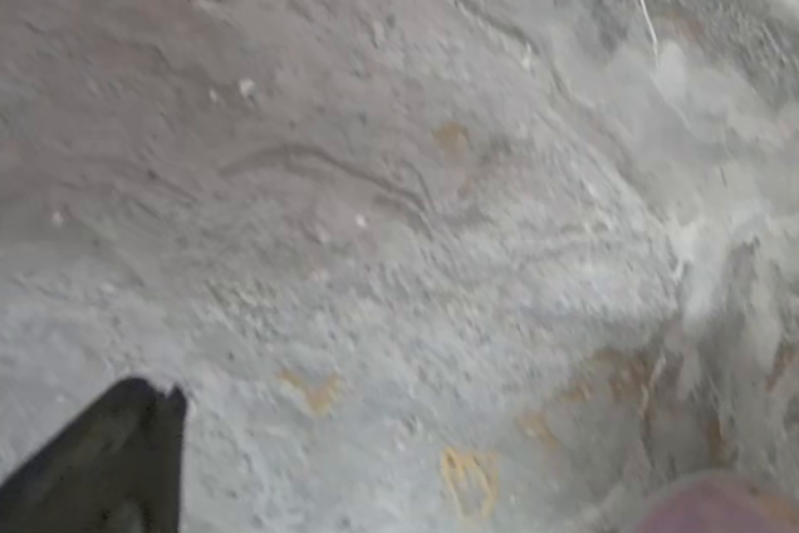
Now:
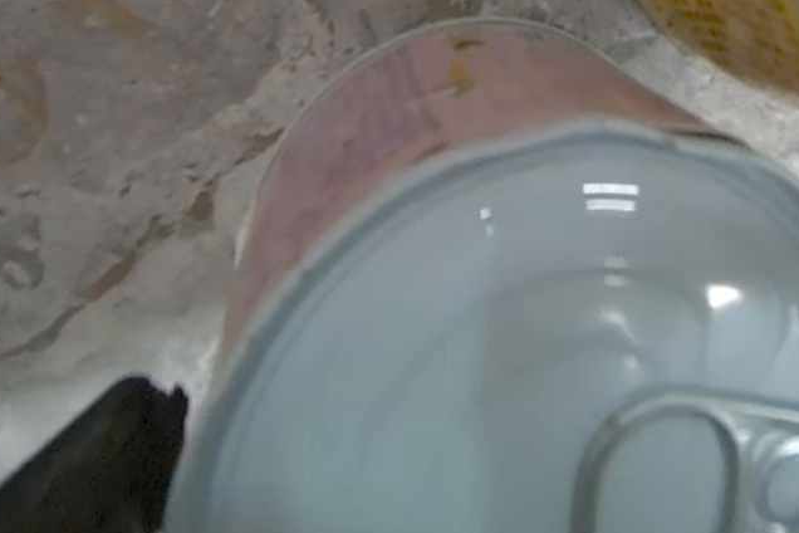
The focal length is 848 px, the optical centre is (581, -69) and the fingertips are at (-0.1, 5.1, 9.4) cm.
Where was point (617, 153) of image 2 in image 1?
out of view
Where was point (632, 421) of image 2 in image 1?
out of view
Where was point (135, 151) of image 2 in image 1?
[535, 527]
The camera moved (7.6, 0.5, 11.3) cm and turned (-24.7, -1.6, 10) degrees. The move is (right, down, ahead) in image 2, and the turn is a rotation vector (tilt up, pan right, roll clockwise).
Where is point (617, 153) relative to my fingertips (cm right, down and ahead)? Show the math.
In image 1: out of view, so can't triangulate
Depth by eye ≈ 8.1 cm
Right of the camera = (x - centre x) · depth / focal length = (617 - 581) · 8.1 / 848 = 0.3 cm
Down from the camera = (y - centre y) · depth / focal length = (153 - (-69)) · 8.1 / 848 = 2.1 cm
From the fingertips = (right, down, depth) - fingertips = (0.3, 2.1, 8.1) - (-0.1, 5.1, 9.4) = (0.4, -3.0, -1.3) cm
Is that point where the fingertips would close? no
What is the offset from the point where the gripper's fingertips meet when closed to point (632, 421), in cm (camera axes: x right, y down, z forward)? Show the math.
In image 1: out of view, so can't triangulate
Depth by eye ≈ 8.4 cm
Right of the camera ≈ 0.5 cm
Down from the camera ≈ 4.5 cm
From the fingertips = (right, down, depth) - fingertips = (0.5, 4.5, 8.4) - (-0.1, 5.1, 9.4) = (0.6, -0.6, -1.0) cm
Is that point where the fingertips would close? yes
